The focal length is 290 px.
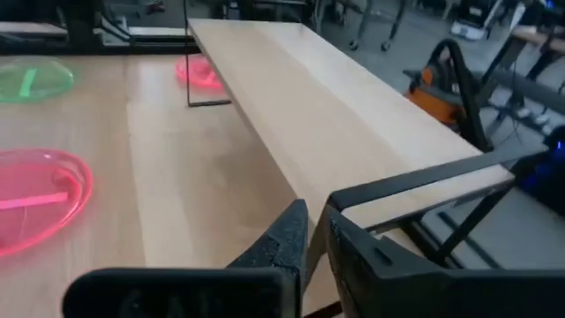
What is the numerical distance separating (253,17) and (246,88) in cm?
286.9

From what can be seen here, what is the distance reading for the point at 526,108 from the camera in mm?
2214

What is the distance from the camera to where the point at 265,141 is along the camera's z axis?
21.6 centimetres

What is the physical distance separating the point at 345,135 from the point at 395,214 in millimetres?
81

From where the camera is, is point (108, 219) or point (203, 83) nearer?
point (108, 219)

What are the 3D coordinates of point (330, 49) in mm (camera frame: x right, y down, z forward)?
(67, -160, 410)

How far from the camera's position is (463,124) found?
163.6 centimetres

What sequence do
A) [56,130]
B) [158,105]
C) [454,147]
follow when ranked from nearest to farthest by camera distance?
[454,147]
[56,130]
[158,105]

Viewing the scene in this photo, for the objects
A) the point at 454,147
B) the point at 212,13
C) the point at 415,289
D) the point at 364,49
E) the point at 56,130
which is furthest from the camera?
the point at 364,49

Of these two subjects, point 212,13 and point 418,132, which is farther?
point 212,13

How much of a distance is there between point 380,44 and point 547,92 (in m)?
2.154

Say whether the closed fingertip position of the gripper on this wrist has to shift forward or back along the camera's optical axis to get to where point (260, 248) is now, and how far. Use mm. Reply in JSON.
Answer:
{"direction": "back", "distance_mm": 41}

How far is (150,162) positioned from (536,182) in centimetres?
228.9

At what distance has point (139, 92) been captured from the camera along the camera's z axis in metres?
0.510

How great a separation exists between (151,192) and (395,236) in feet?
1.001

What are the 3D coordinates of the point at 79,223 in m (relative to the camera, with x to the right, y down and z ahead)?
(-0.214, 0.066, 0.298)

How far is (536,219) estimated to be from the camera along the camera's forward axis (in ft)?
5.476

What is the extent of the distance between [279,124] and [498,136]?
258.5 cm

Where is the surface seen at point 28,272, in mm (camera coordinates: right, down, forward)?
(-228, 100, 254)

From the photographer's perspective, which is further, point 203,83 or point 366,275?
point 203,83

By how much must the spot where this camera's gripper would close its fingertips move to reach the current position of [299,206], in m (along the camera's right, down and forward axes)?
(-0.005, -0.003, -0.010)

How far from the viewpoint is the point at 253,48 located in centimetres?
36.2

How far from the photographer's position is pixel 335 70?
0.350m

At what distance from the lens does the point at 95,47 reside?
58.2 centimetres

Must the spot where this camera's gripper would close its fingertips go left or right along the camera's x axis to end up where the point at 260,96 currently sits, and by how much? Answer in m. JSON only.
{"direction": "left", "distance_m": 0.032}

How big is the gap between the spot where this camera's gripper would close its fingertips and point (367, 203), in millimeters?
85

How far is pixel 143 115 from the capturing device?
45.9 cm
